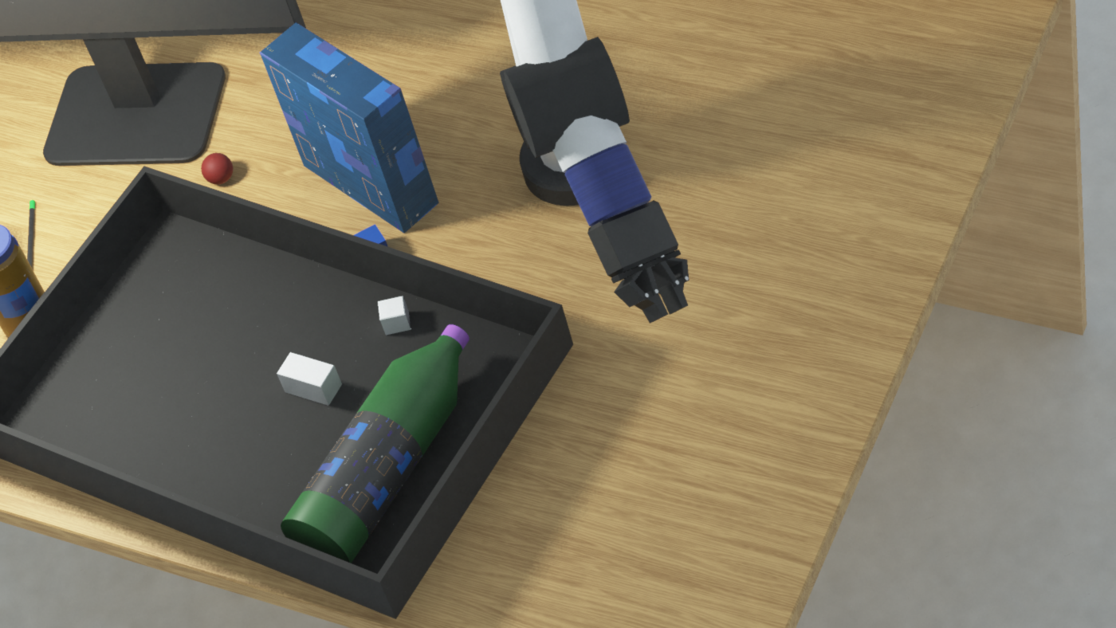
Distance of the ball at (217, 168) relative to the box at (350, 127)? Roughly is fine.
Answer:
0.3 m
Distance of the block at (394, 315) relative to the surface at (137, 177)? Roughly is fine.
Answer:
0.4 m
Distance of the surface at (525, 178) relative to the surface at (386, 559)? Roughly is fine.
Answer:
0.5 m
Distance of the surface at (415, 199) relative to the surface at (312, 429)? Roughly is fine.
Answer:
0.3 m
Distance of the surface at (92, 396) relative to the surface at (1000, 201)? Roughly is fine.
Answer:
1.3 m
